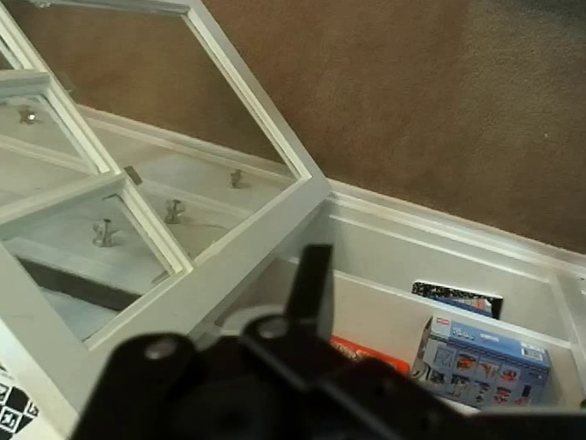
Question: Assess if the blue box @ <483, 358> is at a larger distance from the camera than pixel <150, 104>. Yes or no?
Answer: No

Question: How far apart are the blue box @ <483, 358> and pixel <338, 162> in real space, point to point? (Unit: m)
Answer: 0.608

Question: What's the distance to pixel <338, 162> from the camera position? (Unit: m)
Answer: 1.409

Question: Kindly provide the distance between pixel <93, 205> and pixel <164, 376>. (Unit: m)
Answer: 0.634

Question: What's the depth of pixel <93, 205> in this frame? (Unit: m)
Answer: 0.709

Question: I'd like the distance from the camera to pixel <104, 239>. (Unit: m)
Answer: 0.695

